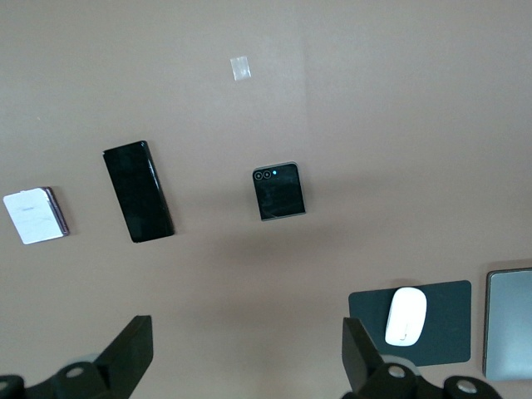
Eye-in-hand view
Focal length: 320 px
Question: Before I pick it up, is the white mouse wider than 0.044 m? Answer yes or no.
Answer: Yes.

Question: Report the longest visible dimension of the long slim black phone @ (138, 190). Tell me briefly.
Answer: 0.156 m, roughly.

Question: Let me know whether the small squarish black phone @ (278, 192) exceeds 0.048 m in width. Answer yes or no.
Answer: Yes.

Question: Is the long slim black phone @ (138, 190)'s width bigger than 0.11 m? Answer yes or no.
Answer: No.

Question: From this photo, how wide is the small pale lavender phone @ (34, 216)? Tell me briefly.
Answer: Around 0.079 m, I'd say.

Question: How much distance lies between the white mouse @ (406, 317) and the long slim black phone @ (138, 190), point to point? Tell me briefly.
Answer: Around 0.482 m, point to point.

